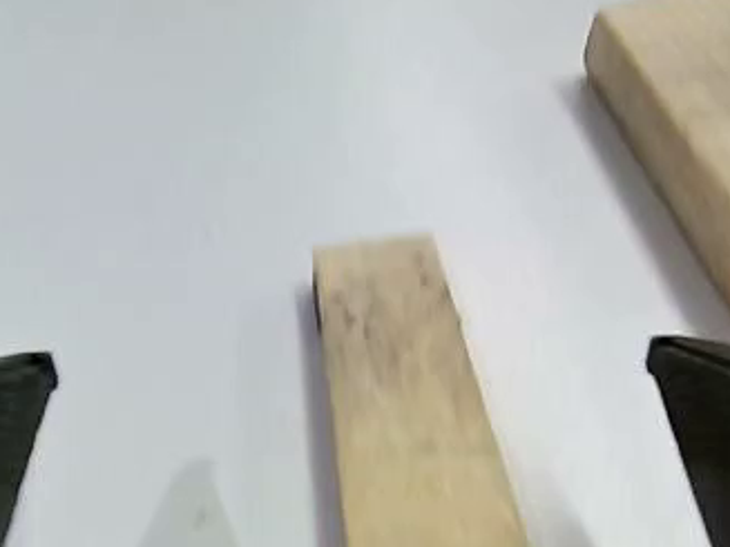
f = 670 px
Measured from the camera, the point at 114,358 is 15.6cm away.
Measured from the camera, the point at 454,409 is 12.2cm away.
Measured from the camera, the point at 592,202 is 19.0cm away.
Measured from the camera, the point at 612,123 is 21.5cm away.
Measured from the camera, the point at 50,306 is 16.8cm away.
